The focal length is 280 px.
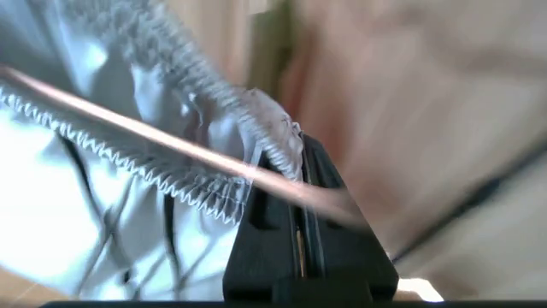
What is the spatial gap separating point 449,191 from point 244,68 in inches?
25.40

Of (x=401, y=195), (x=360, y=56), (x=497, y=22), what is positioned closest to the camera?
(x=497, y=22)

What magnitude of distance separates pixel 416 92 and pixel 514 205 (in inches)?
14.65

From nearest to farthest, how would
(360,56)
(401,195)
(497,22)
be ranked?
(497,22) < (360,56) < (401,195)

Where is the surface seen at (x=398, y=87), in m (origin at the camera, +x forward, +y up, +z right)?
(0.608, 0.148, 0.276)

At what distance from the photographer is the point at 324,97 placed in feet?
2.38

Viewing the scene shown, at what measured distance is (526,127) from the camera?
1.752 feet

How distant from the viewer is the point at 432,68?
54.6cm

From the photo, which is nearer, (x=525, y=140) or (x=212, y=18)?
(x=525, y=140)

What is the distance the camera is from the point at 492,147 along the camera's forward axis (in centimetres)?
59.1

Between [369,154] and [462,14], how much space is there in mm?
394

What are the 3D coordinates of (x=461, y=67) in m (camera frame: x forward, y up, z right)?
(0.518, 0.166, 0.355)

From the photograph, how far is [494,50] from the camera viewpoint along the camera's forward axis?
47.6 cm

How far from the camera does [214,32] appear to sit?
756 mm

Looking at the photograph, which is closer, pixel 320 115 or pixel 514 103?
pixel 514 103

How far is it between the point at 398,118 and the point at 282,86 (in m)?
0.31

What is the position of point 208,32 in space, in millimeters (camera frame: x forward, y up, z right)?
(764, 339, -176)

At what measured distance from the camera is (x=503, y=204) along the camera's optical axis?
0.67m

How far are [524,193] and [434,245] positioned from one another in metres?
0.34

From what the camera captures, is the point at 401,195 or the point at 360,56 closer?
the point at 360,56

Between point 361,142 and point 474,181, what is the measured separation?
28.1 cm

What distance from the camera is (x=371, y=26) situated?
1.813ft

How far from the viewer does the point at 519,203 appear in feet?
2.12
